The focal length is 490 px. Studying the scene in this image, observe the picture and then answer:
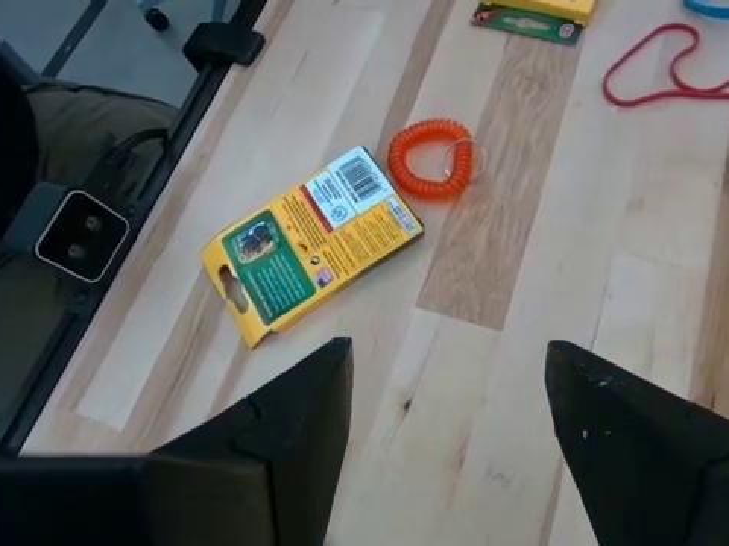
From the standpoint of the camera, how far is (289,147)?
0.318 m

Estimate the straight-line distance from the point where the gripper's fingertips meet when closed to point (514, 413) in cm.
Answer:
13.7

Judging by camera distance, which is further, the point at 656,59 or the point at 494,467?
the point at 656,59

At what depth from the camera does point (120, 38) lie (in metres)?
1.745

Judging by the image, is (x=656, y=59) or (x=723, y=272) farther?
(x=656, y=59)

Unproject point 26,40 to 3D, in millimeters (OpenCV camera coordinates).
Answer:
(-1204, -834, 1862)

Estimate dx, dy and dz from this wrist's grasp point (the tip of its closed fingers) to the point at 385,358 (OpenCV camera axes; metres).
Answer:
(-0.009, 0.025, 0.144)

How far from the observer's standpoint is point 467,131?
0.284m

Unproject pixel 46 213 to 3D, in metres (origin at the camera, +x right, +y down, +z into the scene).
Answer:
(-0.166, -0.031, 0.272)

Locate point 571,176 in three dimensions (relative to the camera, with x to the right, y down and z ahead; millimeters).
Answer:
(114, -53, 262)

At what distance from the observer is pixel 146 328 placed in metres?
0.294

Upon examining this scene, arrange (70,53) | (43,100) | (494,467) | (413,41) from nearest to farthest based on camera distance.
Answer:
1. (494,467)
2. (413,41)
3. (43,100)
4. (70,53)

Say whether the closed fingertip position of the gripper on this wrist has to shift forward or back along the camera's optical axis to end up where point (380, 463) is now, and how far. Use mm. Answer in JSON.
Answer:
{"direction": "forward", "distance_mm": 126}

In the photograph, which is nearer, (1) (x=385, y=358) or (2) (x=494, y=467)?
(2) (x=494, y=467)

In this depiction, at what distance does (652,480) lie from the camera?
6.5 cm

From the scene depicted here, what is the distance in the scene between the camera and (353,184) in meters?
0.282

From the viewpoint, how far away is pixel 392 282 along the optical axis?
266mm

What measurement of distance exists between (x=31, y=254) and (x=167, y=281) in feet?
0.220

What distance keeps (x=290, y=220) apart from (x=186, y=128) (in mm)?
123

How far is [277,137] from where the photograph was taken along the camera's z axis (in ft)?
1.061

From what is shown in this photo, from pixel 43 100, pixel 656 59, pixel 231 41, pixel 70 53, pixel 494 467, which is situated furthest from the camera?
pixel 70 53

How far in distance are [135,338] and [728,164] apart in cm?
33.8

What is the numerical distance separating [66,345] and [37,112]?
1.780ft

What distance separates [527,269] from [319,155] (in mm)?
145

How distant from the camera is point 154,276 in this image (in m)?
0.306

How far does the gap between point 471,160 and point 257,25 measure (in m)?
0.202

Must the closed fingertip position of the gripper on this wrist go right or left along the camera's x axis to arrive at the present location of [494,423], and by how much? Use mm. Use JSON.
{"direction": "right", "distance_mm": 41}
